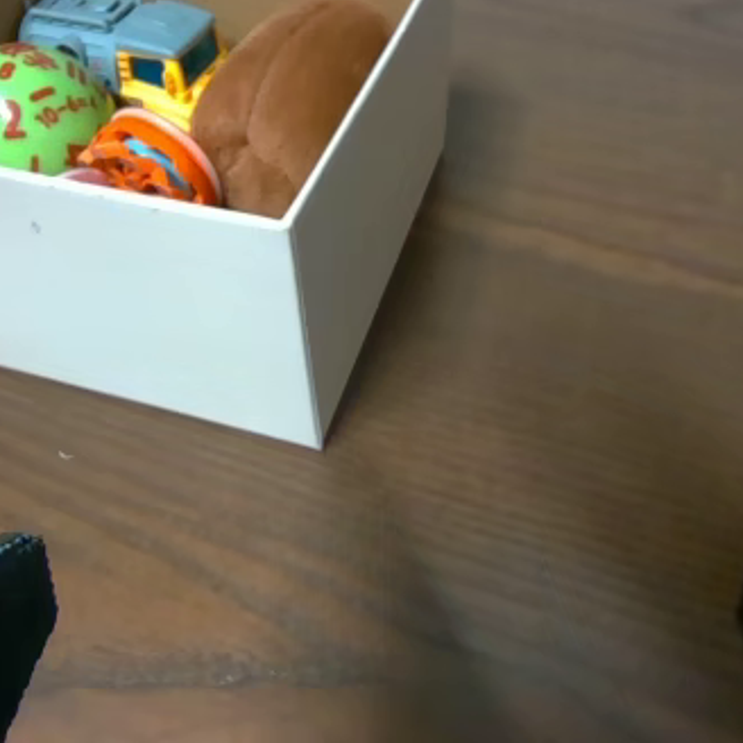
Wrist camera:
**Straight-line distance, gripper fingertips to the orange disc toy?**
Approx. 0.213 metres

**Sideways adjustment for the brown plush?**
Left by 0.037 metres

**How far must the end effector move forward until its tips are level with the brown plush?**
Approx. 0.201 metres

